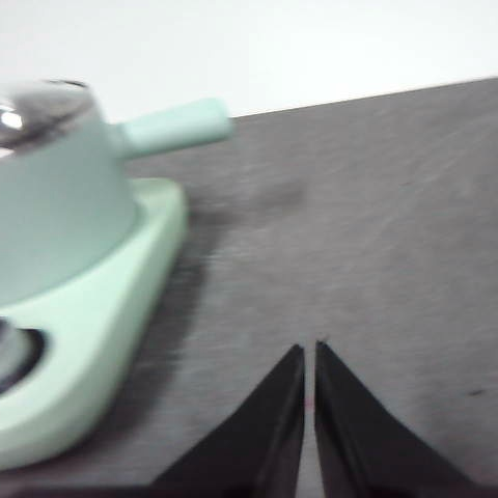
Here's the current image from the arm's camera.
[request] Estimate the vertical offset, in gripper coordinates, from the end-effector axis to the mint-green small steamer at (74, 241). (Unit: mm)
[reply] down 28 mm
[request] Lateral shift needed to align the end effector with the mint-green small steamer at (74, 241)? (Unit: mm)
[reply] left 143 mm
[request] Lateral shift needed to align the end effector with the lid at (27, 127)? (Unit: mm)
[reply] left 152 mm
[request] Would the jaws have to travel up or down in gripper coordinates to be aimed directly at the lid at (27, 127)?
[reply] up
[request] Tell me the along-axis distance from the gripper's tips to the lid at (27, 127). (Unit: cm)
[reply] 15.8 cm
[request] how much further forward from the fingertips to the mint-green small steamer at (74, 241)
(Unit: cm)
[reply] 16.6 cm
